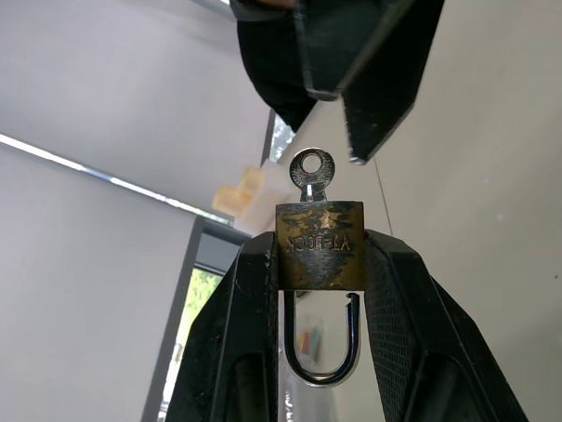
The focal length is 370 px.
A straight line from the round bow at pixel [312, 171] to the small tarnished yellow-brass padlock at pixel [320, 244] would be 26 mm long.
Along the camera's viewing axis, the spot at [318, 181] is 109 mm out.
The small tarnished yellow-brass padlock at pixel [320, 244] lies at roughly 94 mm from the camera.
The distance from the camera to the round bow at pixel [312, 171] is 111 mm.
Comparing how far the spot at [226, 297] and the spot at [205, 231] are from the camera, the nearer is the spot at [226, 297].
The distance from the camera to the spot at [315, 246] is 94 mm.
